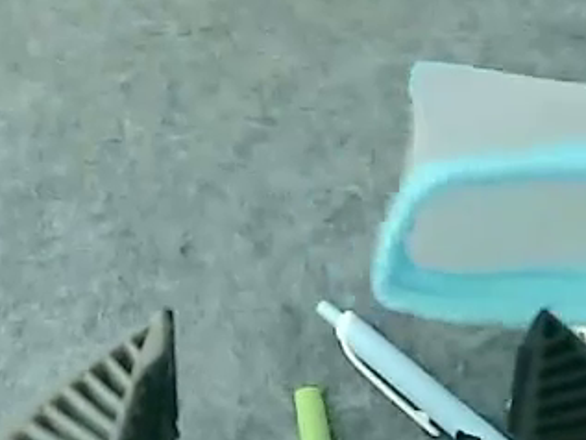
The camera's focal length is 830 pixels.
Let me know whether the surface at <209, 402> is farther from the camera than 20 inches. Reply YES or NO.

NO.

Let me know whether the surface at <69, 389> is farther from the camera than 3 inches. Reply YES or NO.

YES.

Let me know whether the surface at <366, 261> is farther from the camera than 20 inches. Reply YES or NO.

NO.

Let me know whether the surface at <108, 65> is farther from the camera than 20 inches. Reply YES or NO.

NO.

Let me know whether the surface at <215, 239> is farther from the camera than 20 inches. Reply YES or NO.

NO.

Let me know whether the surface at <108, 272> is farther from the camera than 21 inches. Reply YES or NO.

NO.

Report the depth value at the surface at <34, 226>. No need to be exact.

12 inches.

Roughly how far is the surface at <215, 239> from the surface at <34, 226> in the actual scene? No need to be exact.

3 inches.

